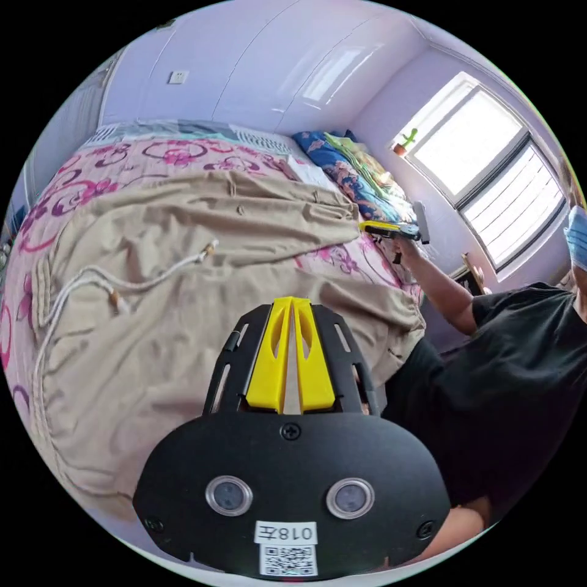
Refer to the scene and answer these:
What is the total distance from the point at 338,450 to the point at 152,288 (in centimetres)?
30.2

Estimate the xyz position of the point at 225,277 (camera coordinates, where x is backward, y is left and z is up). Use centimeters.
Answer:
(-28.4, 12.1, 3.6)

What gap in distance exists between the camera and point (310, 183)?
29.36 inches

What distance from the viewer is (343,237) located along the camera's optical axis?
666 mm

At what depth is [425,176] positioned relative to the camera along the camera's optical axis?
1159 millimetres

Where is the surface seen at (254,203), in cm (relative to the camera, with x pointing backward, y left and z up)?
(-45.9, 12.1, 28.2)

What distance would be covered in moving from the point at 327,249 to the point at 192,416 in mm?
580

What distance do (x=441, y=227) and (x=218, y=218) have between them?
187.4 cm

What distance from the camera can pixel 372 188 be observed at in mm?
1023

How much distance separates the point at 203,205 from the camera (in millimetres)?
371

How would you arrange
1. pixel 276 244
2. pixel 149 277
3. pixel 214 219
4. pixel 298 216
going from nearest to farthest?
pixel 149 277 → pixel 214 219 → pixel 276 244 → pixel 298 216

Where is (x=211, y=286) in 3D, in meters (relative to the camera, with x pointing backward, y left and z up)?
(-0.262, 0.137, 0.020)

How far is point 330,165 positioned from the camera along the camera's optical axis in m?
1.079

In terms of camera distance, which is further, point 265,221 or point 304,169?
point 304,169

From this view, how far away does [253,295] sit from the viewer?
0.298 meters

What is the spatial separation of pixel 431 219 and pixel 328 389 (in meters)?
1.952

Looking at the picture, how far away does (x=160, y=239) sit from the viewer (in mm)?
263

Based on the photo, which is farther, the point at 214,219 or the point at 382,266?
the point at 382,266

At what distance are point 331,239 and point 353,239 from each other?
198 millimetres

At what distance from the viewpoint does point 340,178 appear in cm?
105.2

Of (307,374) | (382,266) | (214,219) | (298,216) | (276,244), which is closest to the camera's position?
(307,374)

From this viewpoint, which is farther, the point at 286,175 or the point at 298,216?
the point at 286,175

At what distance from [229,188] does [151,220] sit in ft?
0.892
